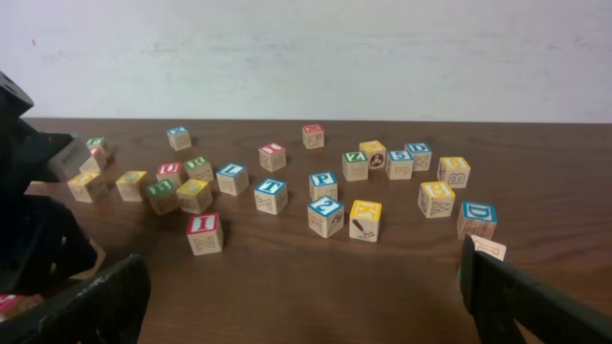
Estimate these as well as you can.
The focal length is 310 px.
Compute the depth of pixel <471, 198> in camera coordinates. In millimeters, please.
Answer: That's 395 mm.
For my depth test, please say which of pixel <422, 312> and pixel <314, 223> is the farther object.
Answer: pixel <314, 223>
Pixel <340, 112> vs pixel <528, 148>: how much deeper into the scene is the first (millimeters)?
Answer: Roughly 119 mm.
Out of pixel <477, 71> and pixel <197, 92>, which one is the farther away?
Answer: Pixel <197, 92> is farther.
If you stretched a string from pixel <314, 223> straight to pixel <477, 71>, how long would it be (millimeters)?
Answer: About 429 mm apart.
